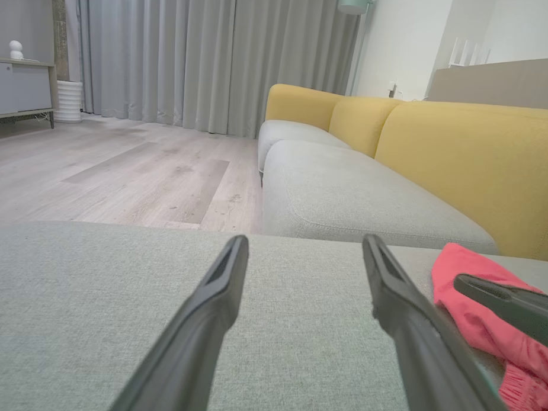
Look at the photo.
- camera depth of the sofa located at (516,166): 0.696 m
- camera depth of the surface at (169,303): 0.260 m
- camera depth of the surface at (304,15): 3.119 m
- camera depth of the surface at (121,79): 3.262 m
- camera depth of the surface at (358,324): 0.256 m
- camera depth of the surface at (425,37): 1.774 m
